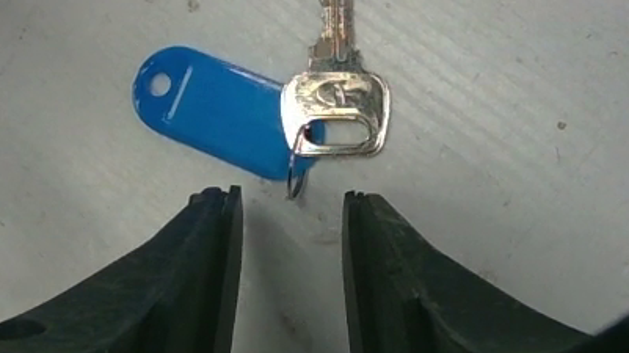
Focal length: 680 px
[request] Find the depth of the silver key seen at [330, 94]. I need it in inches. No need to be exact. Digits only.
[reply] 6
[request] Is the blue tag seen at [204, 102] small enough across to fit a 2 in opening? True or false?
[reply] True
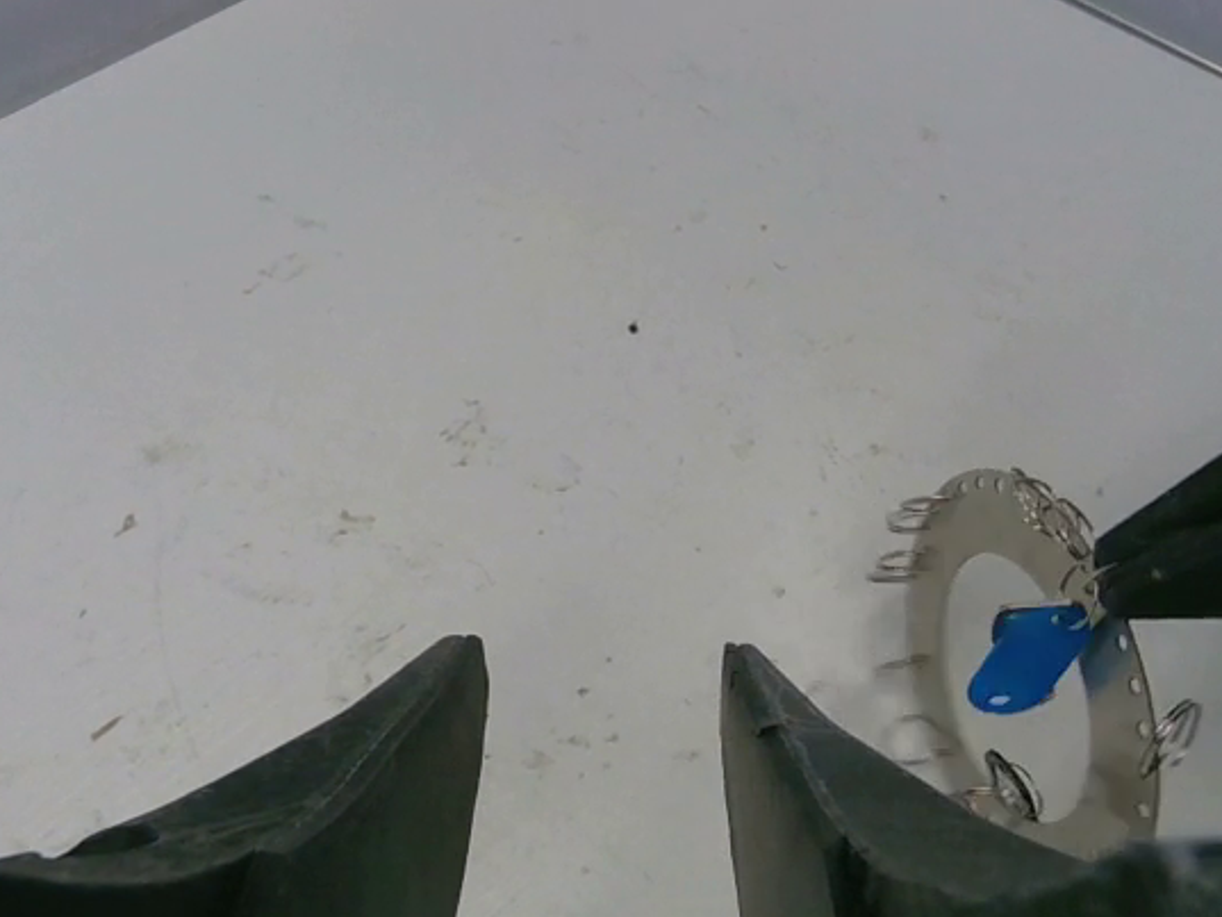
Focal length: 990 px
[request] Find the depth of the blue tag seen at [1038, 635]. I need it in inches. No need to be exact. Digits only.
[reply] 10
